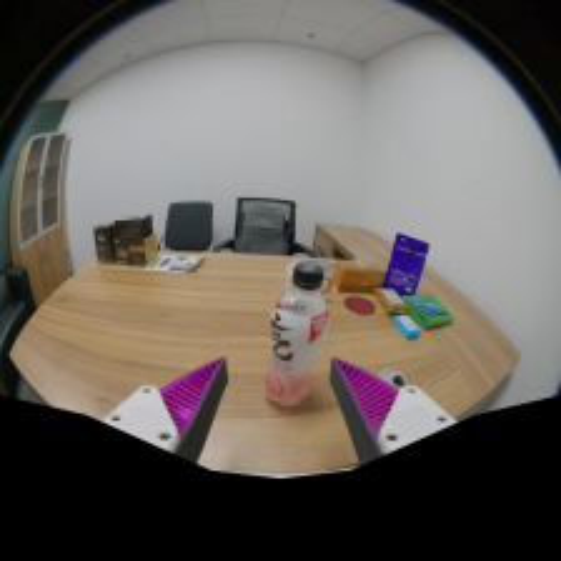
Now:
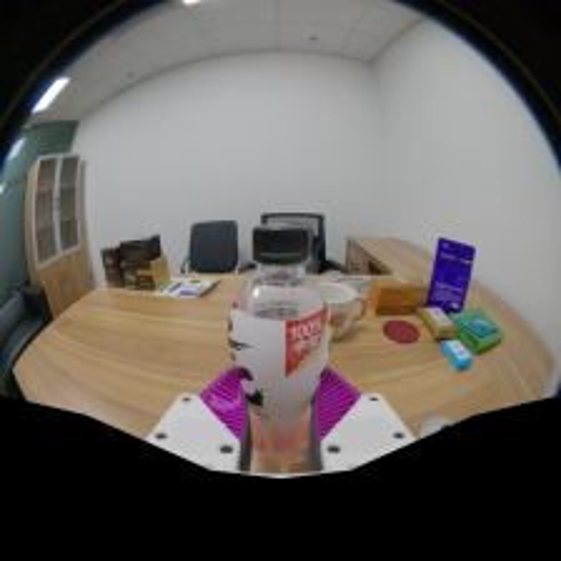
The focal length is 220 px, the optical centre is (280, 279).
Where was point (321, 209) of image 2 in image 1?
[294, 196]
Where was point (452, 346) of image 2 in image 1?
[402, 320]
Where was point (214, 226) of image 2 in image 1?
[191, 206]
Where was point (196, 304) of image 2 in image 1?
[187, 277]
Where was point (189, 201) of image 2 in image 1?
[167, 181]
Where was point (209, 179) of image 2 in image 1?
[189, 160]
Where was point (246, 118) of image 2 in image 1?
[231, 105]
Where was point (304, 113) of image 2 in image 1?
[287, 105]
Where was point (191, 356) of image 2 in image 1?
[191, 320]
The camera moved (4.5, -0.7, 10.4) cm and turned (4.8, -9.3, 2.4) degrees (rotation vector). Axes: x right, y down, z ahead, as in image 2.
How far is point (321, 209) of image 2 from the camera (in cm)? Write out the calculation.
Match in image 1: (294, 196)
Lens distortion: small
Without the rotation = (294, 196) rotated by (-4.8, 9.3, -2.4) degrees = (327, 214)
Parallax in x = 327 − 321 = 6 px, too small to triangulate
Depth ≈ 168.2 cm
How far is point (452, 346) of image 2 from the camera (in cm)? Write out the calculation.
Match in image 1: (402, 320)
Lens distortion: too large to triangulate
Depth ≈ 31.7 cm
